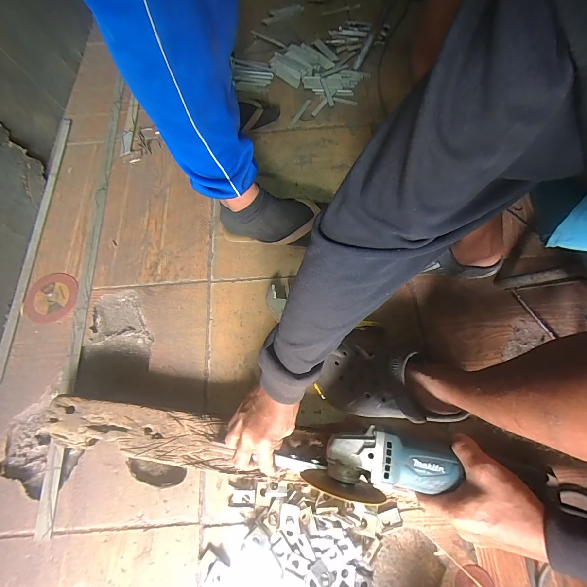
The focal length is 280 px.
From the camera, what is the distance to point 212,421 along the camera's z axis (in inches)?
17.33

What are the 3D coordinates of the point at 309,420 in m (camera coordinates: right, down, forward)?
(0.027, 0.215, 0.476)

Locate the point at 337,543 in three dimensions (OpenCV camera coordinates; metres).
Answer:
(0.064, 0.359, 0.405)

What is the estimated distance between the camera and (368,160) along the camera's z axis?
0.735ft

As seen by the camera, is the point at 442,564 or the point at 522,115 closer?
the point at 522,115

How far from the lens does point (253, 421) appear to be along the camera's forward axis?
0.37 m

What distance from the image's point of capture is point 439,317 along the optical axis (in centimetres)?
53.8

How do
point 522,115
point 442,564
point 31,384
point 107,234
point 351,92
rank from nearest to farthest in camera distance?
point 522,115 → point 442,564 → point 31,384 → point 107,234 → point 351,92

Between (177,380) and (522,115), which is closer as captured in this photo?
(522,115)

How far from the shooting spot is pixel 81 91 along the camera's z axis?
800 mm

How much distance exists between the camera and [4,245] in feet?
1.86

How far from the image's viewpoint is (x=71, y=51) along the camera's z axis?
2.574ft

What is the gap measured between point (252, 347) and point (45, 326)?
1.339ft

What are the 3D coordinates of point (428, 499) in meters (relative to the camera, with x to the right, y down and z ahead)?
(0.155, 0.237, 0.323)

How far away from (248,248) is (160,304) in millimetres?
209

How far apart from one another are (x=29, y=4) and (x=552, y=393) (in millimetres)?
1161

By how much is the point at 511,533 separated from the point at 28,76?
1.20m

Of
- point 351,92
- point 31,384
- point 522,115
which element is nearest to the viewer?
point 522,115

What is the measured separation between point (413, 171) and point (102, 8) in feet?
1.04

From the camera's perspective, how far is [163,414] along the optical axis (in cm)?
44.5

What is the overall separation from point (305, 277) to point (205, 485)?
1.292 ft

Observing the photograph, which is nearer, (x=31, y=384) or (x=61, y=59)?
(x=31, y=384)

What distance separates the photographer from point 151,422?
17.40 inches
